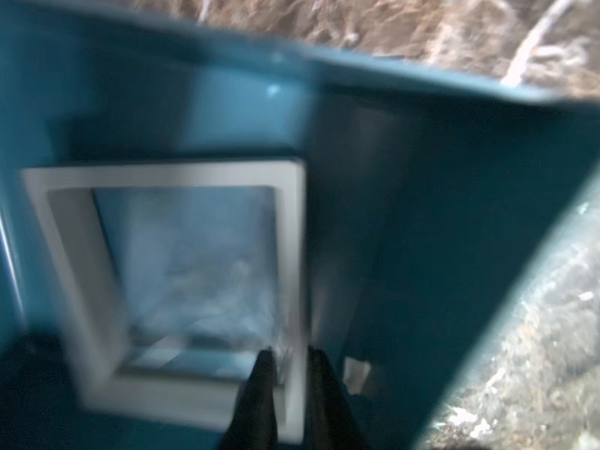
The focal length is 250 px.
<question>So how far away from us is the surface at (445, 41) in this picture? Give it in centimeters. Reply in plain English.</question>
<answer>The surface at (445, 41) has a depth from the camera of 13.2 cm.</answer>
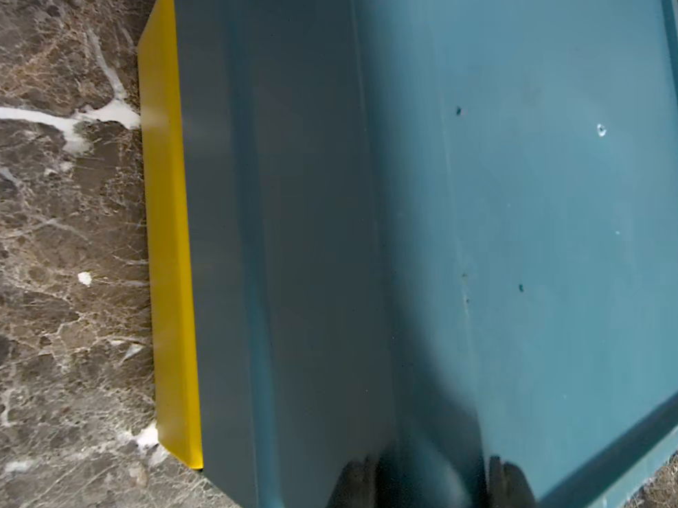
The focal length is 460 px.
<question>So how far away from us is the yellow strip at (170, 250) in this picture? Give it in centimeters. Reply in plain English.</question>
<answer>The yellow strip at (170, 250) has a depth from the camera of 24.7 cm.</answer>
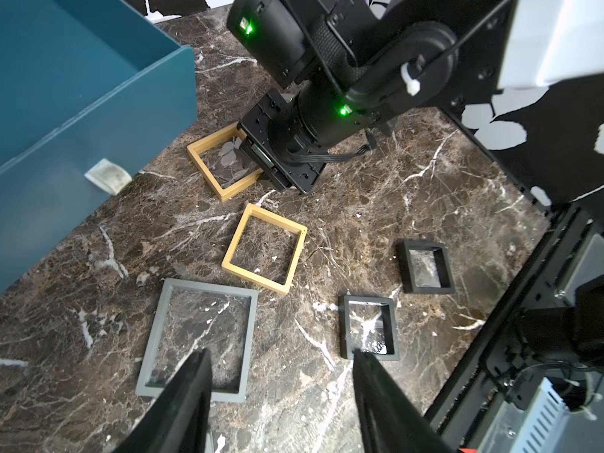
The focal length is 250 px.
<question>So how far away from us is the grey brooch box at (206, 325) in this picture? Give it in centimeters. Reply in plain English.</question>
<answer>The grey brooch box at (206, 325) has a depth from the camera of 29.8 cm.</answer>
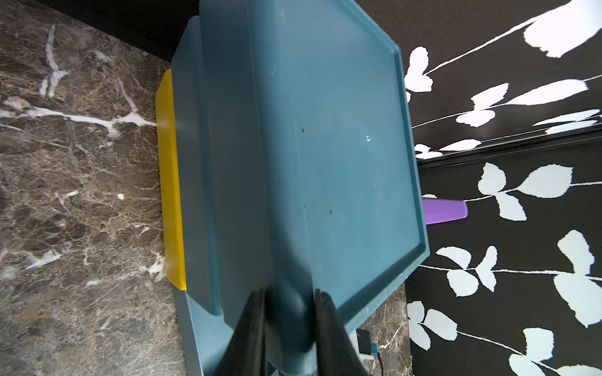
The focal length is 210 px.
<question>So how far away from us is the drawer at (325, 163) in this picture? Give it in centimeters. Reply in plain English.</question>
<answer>The drawer at (325, 163) has a depth from the camera of 12.2 cm.</answer>
